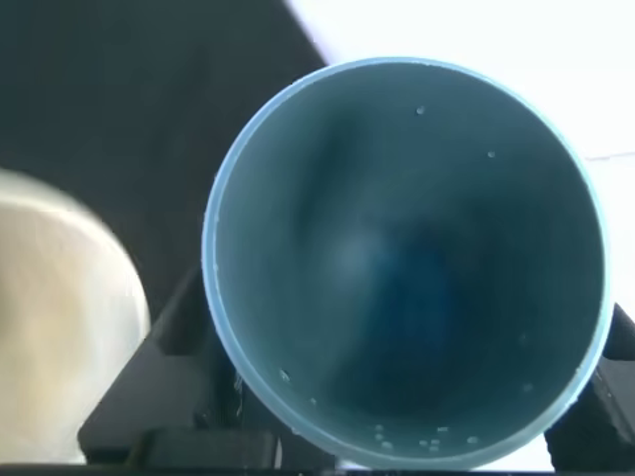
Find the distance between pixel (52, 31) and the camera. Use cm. It's roughly 21.6 cm from the lens.
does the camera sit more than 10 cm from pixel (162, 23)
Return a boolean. true
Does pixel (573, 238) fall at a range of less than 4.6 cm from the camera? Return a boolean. false
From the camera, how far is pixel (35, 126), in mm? 207 mm, roughly.
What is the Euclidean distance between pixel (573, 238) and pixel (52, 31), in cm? It comes to 24.4 cm.
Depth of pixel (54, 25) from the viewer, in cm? 21.7 cm or so.
